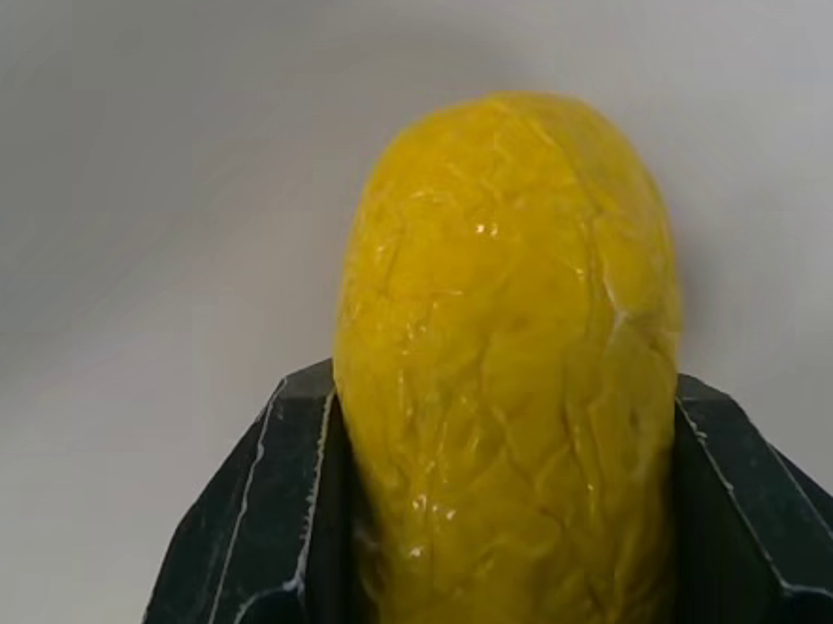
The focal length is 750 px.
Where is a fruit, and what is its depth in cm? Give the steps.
Position in the image: (511, 312)
Opposite edges: (344, 409), (671, 418)
Apparent size = √((671 - 344)² + (418 - 409)²) = 327 px
Physical size ≈ 3.1 cm
Depth = focal length × physical size / apparent size = 750 × 3.1 / 327 = 7.1 cm
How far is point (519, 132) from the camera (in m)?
0.07
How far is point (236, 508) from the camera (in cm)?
6.3
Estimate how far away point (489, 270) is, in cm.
6.7
